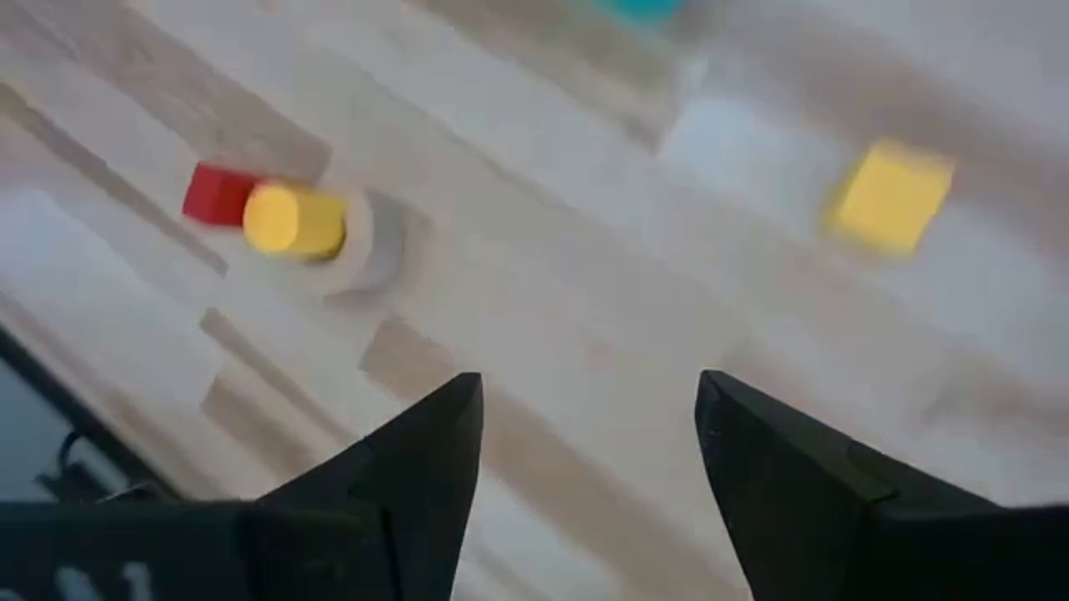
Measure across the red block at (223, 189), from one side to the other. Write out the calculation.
Physical size ≈ 2.4 cm
Opposite edges: (215, 223), (228, 170)
Apparent size = √((228 - 215)² + (223 - 170)²) = 55 px
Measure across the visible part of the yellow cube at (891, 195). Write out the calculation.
Physical size ≈ 3.3 cm
Opposite edges: (852, 176), (933, 216)
Apparent size = √((933 - 852)² + (216 - 176)²) = 90 px
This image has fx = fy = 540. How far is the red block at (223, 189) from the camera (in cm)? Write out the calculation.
Distance = focal length × physical size / apparent size = 540 × 2.4 / 55 = 23.6 cm
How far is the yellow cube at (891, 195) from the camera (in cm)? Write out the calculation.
Distance = focal length × physical size / apparent size = 540 × 3.3 / 90 = 19.8 cm
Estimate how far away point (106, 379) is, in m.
0.340
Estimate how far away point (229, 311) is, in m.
0.312
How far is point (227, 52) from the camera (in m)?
0.300
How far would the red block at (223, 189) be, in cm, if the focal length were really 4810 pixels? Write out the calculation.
Distance = focal length × physical size / apparent size = 4810 × 2.4 / 55 = 209.9 cm
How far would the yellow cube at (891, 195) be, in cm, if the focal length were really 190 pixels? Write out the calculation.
Distance = focal length × physical size / apparent size = 190 × 3.3 / 90 = 7.0 cm
